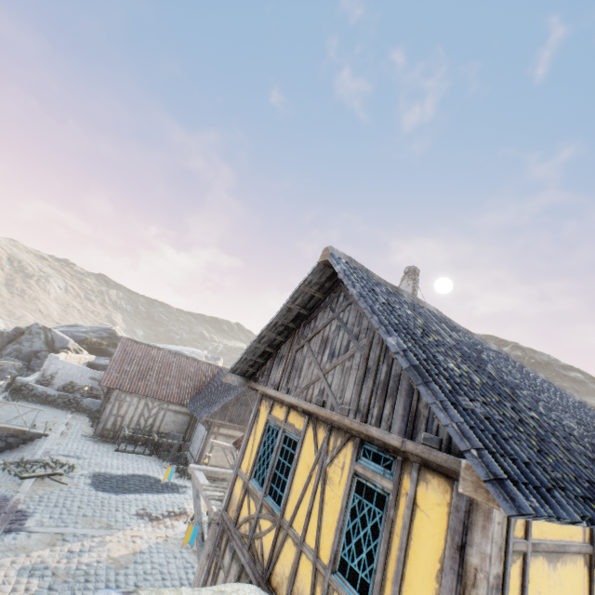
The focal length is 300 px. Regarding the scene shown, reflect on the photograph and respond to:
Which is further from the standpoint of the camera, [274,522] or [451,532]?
[274,522]

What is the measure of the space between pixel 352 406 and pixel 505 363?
5.28m

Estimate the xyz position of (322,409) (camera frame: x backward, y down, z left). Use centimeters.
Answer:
(-510, 192, -42)

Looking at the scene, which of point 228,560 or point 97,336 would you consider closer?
point 228,560

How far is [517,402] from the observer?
457 cm

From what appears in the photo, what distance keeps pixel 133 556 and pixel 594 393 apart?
109857 mm

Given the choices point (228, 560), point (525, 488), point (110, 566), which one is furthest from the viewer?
point (110, 566)

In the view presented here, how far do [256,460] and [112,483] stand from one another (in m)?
10.7

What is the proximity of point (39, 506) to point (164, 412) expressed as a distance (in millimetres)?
9702

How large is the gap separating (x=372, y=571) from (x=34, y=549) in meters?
10.2

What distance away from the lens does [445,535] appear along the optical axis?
3146 mm

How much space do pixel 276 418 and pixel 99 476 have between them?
1209 cm

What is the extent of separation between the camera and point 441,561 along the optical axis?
3.09m

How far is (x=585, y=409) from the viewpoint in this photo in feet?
32.0

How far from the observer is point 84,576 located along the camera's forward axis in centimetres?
791

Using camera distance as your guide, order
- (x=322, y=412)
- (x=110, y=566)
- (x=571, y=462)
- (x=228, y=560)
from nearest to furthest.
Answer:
(x=571, y=462)
(x=322, y=412)
(x=228, y=560)
(x=110, y=566)

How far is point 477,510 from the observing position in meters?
3.03

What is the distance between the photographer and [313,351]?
240 inches

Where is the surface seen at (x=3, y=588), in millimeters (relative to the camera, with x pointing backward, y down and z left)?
(-6902, 6762, 6827)

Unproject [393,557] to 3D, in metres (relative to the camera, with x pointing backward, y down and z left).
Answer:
(-3.49, 3.05, -1.13)

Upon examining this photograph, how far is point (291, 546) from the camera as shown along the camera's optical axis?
487 cm

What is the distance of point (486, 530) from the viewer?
9.53 feet

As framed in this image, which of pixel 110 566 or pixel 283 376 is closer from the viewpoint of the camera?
pixel 283 376
